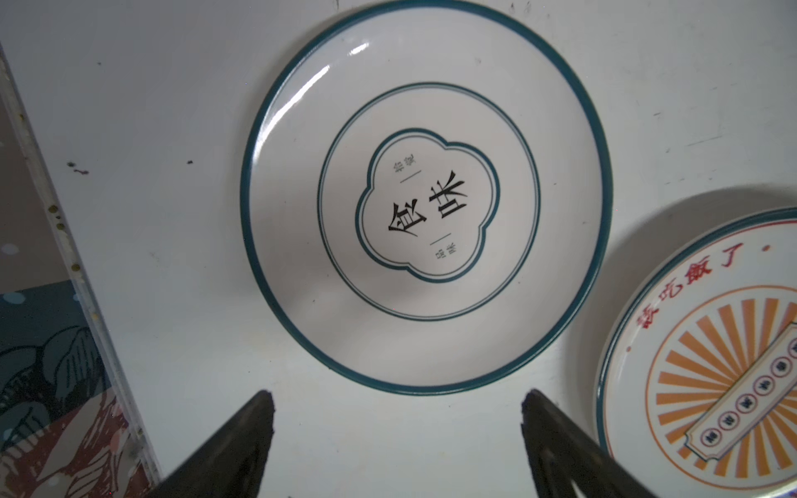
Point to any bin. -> not visible
